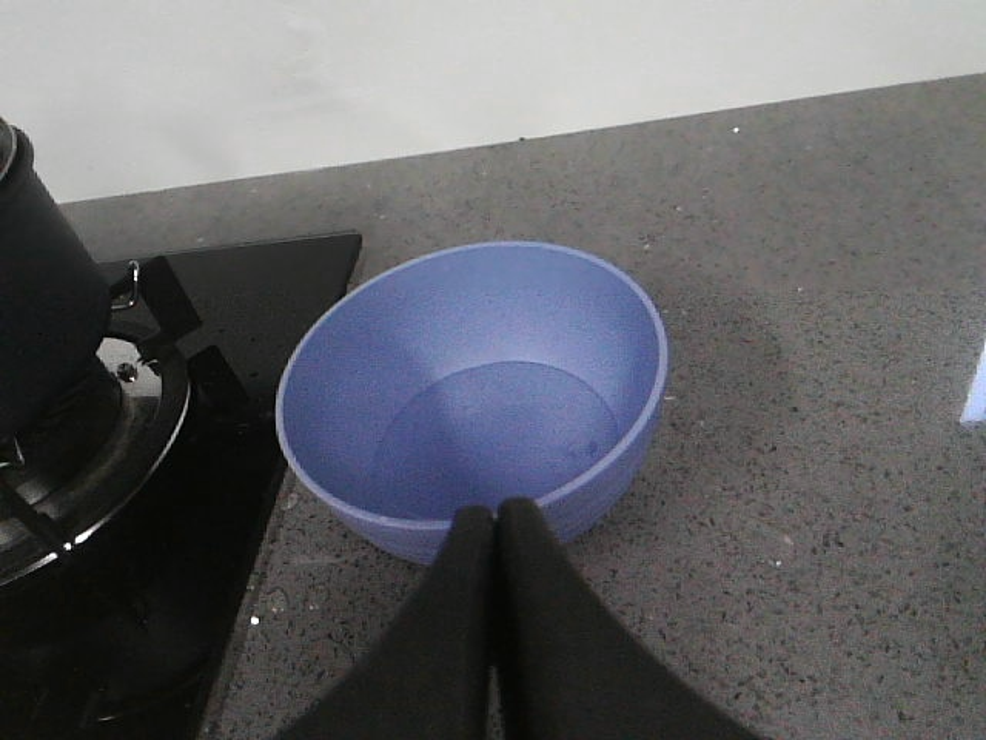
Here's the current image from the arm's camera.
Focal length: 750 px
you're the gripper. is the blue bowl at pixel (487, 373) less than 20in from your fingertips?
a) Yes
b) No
a)
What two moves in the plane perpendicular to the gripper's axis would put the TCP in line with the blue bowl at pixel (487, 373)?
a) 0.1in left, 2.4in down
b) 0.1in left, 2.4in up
a)
